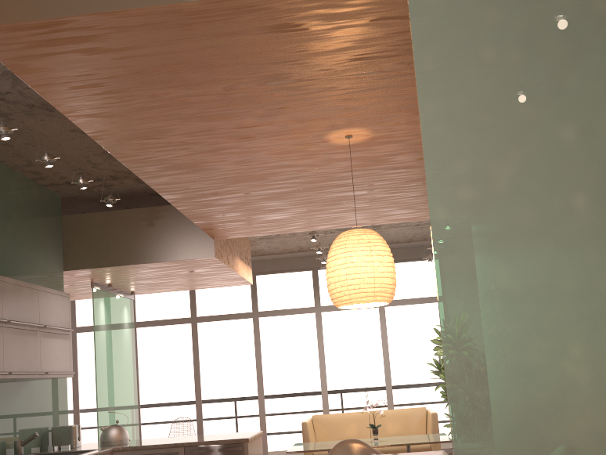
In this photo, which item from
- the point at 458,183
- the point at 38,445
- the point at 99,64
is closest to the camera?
the point at 458,183

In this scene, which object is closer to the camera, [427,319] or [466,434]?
[466,434]

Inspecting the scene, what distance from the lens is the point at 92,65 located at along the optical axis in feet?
10.2

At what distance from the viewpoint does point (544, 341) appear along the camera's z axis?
128 cm

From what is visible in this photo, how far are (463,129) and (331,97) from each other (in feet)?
7.62

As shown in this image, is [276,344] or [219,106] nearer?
[219,106]

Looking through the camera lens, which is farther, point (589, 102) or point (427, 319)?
point (427, 319)

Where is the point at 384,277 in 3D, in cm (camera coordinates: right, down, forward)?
(46, 28, 388)

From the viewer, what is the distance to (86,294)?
8655mm

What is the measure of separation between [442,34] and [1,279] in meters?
4.45

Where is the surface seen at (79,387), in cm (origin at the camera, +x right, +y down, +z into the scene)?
(-367, 262, 1119)

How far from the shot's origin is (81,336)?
37.3ft

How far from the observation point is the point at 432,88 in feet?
4.60

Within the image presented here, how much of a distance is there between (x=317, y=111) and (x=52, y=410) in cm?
423

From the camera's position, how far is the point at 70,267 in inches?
275

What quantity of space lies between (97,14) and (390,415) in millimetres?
7771

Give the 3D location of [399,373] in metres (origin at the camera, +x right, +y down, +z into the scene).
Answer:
(1.52, 2.29, 10.71)

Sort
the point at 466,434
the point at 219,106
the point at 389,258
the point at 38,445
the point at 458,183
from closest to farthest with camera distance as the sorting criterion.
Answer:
the point at 466,434 < the point at 458,183 < the point at 219,106 < the point at 389,258 < the point at 38,445

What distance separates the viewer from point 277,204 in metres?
5.72

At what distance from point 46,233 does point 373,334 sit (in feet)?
18.8

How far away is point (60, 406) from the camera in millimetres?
6545

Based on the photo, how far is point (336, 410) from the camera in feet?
35.1

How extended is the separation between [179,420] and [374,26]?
361 inches
